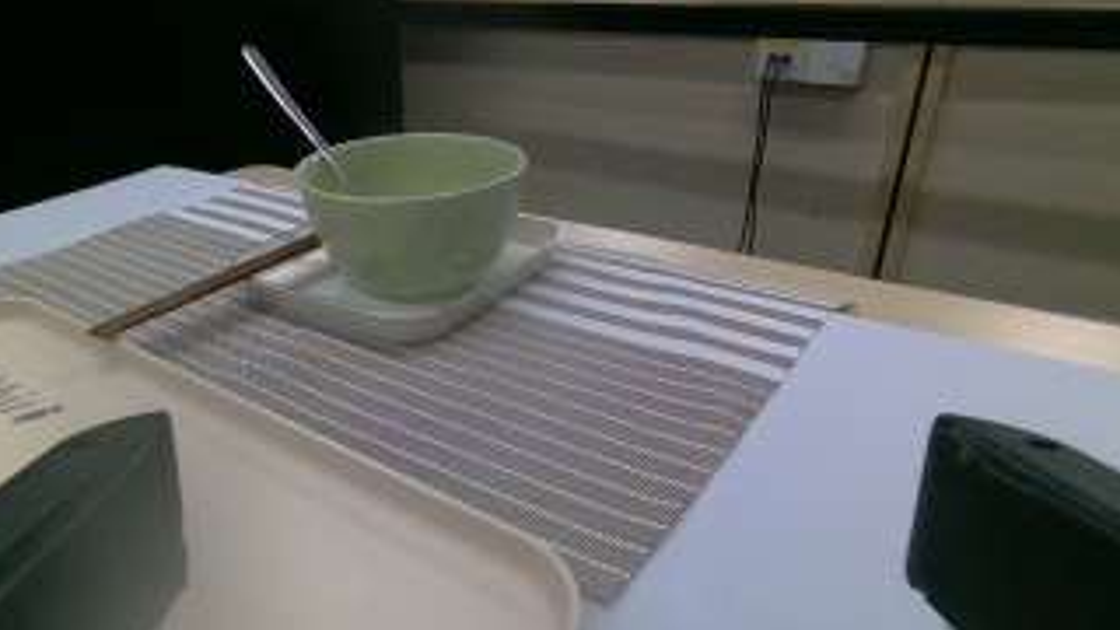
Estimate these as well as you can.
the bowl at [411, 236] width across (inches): 4.0
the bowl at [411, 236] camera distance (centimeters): 36.1
